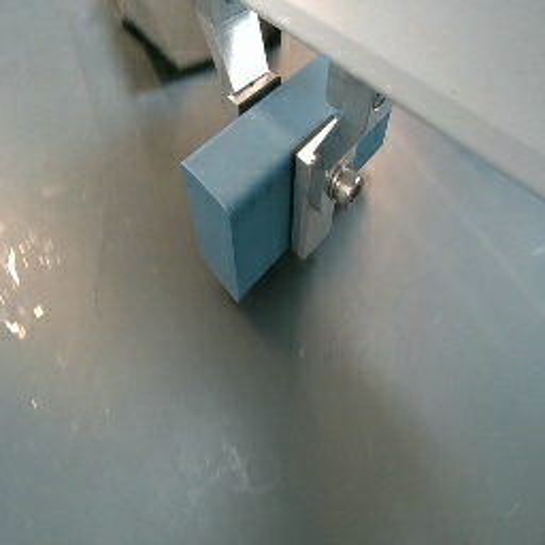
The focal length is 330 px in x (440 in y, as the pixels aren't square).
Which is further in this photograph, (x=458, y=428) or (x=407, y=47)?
(x=458, y=428)

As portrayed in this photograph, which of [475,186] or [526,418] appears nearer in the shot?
[526,418]

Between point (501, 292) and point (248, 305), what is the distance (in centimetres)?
11.7

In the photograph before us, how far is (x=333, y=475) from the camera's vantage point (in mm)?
117

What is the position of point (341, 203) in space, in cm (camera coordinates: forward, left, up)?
(12.0, -2.7, 1.9)

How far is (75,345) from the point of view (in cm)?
13.6

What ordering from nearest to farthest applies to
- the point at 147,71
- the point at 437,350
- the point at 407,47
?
the point at 407,47 → the point at 437,350 → the point at 147,71

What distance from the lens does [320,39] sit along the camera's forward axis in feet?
0.26

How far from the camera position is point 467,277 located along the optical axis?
0.15 metres

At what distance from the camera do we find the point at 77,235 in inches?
6.35

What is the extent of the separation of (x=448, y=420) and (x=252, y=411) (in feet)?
0.25

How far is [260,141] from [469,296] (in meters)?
0.11

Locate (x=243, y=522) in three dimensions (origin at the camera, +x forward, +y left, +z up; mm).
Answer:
(110, 8, -63)

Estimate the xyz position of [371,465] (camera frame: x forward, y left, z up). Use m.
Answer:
(0.119, -0.038, -0.052)

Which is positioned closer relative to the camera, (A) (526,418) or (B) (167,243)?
(A) (526,418)

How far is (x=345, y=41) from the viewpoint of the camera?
0.241 ft

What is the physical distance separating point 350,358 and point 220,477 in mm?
61

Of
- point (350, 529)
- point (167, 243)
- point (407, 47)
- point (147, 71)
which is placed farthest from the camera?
point (147, 71)

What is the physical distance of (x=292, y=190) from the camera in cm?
13.2

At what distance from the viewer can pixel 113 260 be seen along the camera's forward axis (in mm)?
155

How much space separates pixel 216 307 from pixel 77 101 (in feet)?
0.48

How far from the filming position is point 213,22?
12.4 centimetres

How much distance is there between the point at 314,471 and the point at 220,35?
5.00 inches
